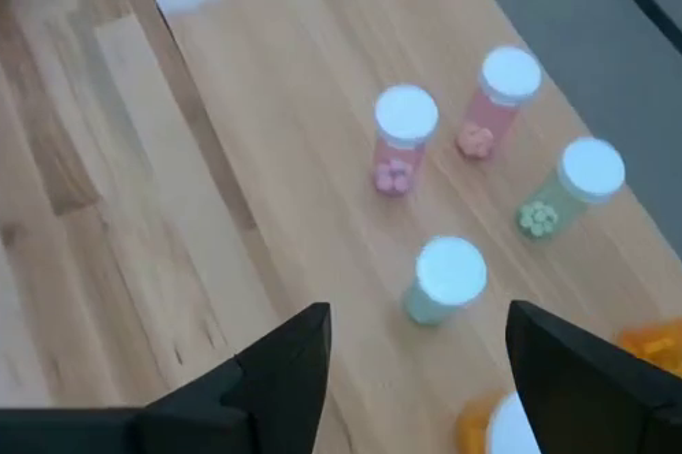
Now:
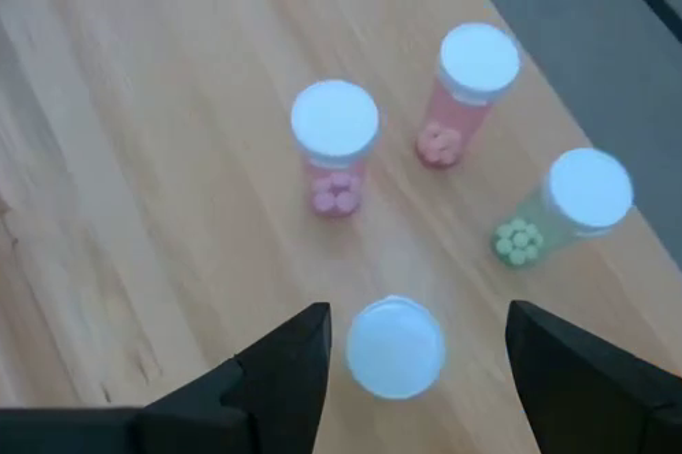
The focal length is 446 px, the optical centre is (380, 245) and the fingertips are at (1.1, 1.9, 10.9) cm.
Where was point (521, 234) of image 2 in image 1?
[540, 212]
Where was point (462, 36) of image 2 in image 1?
[500, 55]
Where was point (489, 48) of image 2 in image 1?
[518, 64]
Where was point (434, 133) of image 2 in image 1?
[472, 131]
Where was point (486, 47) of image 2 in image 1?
[516, 63]
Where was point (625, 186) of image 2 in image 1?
[618, 165]
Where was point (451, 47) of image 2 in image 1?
[490, 62]
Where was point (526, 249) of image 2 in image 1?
[544, 224]
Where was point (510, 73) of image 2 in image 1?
[533, 84]
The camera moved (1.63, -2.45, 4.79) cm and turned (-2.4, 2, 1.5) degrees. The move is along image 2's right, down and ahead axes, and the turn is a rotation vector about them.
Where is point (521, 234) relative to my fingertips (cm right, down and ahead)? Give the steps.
In image 1: (540, 212)
Lens distortion: small
Corrected for the turn = (540, 212) rotated by (2.4, -2, -1.5) degrees = (522, 190)
Shift in y = 190 - 234 = -44 px
Pixels from centre = 190 - 245 = -55 px
Depth = (focal length · move down - pixels from centre · move ahead) / shift = (446 · (-2.45) - (-55) · 4.79) / (-44) = (-1092.7 - (-263.45)) / (-44) = -829.25 / (-44) = 18.8 cm
Right of the camera = (x - centre x) · depth / focal length = (521 - 380) · 18.8 / 446 = 5.9 cm
Down from the camera = (y - centre y) · depth / focal length = (234 - 245) · 18.8 / 446 = -0.5 cm
From the fingertips = (right, down, depth) - fingertips = (5.9, -0.5, 18.8) - (1.1, 1.9, 10.9) = (4.8, -2.4, 7.9) cm
If I closed now, would that point be between the fingertips? no
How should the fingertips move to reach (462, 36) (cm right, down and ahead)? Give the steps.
In image 1: (500, 55)
Lens distortion: small, but there's too little parallax to triangulate reliably
Depth ≈ 14.6 cm
Right of the camera = (x - centre x) · depth / focal length = (462 - 380) · 14.6 / 446 = 2.7 cm
Down from the camera = (y - centre y) · depth / focal length = (36 - 245) · 14.6 / 446 = -6.8 cm
From the fingertips = (right, down, depth) - fingertips = (2.7, -6.8, 14.6) - (1.1, 1.9, 10.9) = (1.6, -8.7, 3.7) cm
If I closed now, would that point be between the fingertips? no
